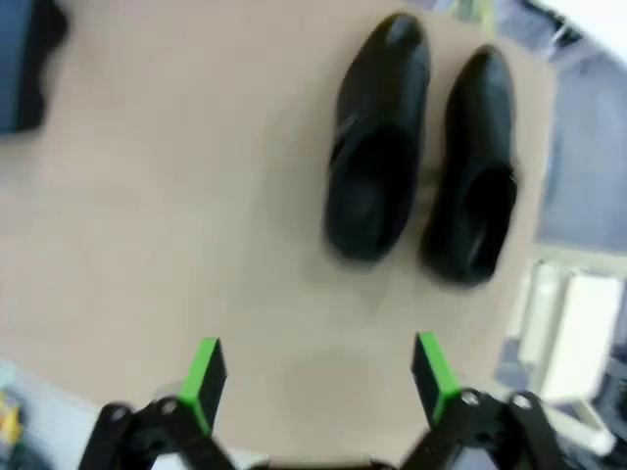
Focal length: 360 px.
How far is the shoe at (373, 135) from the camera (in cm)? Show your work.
Actual span ≈ 8.0 cm
Edge pixels: (336, 131), (422, 142)
Span in the image = √((422 − 336)² + (142 − 131)²) = 87 px
Depth = focal length × actual span / span in the image = 360 × 8.0 / 87 = 33.1 cm
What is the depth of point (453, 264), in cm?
32.1
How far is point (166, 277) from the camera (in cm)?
38.6
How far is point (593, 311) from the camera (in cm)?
63.5
